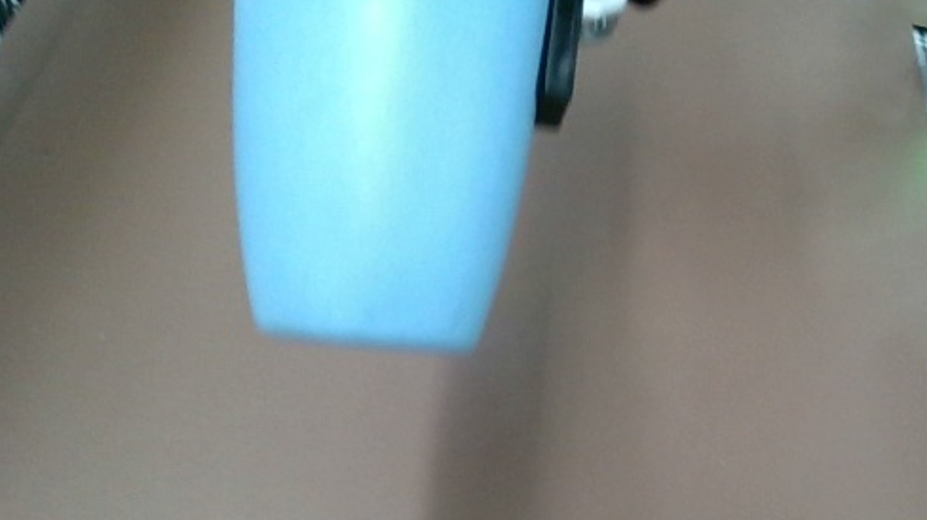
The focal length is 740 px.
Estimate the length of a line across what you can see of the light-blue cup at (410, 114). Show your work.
Physical span ≈ 7.5 cm
Edge pixels: (235, 110), (533, 117)
Span in the image = √((533 - 235)² + (117 - 110)²) = 298 px
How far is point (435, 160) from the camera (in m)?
0.18
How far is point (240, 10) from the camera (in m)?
0.18
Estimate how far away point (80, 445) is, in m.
0.48
